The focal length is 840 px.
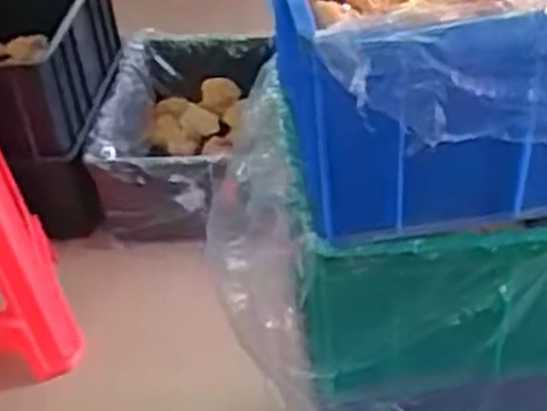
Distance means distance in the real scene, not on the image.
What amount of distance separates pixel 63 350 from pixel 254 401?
1.122 ft

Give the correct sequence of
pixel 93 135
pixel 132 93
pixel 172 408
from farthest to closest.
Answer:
pixel 132 93 > pixel 93 135 > pixel 172 408

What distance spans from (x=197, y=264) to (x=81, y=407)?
331mm

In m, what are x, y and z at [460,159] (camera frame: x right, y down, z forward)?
(0.158, -0.039, 0.703)

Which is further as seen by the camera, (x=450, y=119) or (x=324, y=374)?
(x=324, y=374)

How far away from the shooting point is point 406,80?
2.150ft

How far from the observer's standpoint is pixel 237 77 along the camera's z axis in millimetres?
1859

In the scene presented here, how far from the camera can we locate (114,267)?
1.67 m

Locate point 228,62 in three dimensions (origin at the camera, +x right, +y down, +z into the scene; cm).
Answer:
(-9.7, -31.0, 183.5)

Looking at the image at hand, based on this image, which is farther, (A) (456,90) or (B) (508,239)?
(B) (508,239)

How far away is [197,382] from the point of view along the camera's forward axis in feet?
4.84

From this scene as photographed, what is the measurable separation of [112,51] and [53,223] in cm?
37.9

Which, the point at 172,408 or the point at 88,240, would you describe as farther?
the point at 88,240

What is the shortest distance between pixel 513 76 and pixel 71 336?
1042 mm

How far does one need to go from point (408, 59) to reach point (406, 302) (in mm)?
263

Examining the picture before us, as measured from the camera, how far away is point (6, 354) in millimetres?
1470

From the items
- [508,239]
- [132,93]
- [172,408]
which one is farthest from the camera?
[132,93]

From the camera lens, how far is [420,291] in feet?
2.64

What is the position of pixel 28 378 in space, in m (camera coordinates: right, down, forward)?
(-0.419, 0.296, 1.514)

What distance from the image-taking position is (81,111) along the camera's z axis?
1677mm

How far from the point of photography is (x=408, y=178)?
0.73 m

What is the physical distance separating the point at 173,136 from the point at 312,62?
1229 mm

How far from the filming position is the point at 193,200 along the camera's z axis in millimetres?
1608
